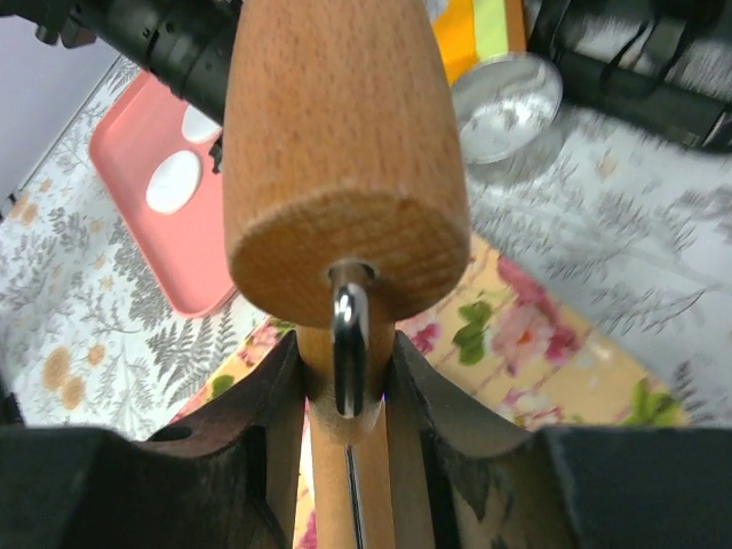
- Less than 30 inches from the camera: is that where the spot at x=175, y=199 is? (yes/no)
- yes
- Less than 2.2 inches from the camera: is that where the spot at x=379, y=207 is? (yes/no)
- no
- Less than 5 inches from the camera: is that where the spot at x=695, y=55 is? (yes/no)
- no
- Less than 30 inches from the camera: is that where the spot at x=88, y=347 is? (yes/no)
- yes
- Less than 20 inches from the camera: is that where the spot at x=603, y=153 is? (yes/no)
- yes
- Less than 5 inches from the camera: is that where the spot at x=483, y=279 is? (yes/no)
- no
